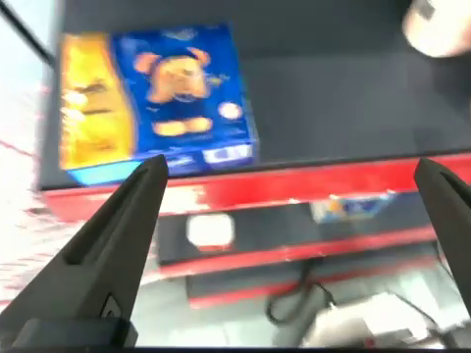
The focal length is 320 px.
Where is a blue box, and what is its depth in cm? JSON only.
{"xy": [155, 102], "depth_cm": 27.5}
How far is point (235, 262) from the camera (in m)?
0.719
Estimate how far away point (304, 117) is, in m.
0.337
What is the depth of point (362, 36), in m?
0.387
